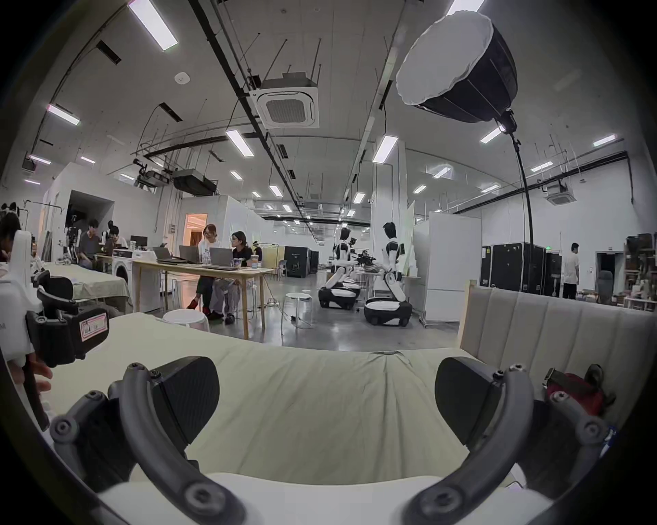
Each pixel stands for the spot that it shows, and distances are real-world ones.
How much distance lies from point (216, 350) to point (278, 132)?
6.769 m

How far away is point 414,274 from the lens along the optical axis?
124.98 inches

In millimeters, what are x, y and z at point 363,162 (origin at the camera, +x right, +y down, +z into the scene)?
(1300, -3702, 6508)

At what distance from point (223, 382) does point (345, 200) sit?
328.83 inches

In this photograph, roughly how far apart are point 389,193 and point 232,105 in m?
5.317

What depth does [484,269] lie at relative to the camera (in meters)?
3.506

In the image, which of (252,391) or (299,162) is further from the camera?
(299,162)

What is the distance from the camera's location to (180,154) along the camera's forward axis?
5138 mm

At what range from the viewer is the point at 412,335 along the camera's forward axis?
2315 millimetres

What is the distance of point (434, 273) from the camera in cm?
268.7

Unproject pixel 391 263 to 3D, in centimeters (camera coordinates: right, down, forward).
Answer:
(88.8, 1.3, 267.2)

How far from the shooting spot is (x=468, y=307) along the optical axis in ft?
2.731

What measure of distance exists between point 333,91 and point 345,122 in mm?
1297

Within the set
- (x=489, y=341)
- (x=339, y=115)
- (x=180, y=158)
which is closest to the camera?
(x=489, y=341)

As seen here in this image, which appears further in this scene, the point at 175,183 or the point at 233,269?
the point at 175,183

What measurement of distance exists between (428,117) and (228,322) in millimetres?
6464

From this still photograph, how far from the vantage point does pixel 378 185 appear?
570.1cm

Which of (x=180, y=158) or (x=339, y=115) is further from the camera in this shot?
(x=180, y=158)

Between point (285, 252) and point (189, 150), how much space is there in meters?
5.827

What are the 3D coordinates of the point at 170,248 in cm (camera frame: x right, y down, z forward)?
(-608.4, -55.6, 586.5)

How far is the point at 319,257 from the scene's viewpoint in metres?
8.321

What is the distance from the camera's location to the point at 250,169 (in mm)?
7354

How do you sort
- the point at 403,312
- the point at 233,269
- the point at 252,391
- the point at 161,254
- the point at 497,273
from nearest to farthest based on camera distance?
the point at 252,391 → the point at 233,269 → the point at 161,254 → the point at 403,312 → the point at 497,273
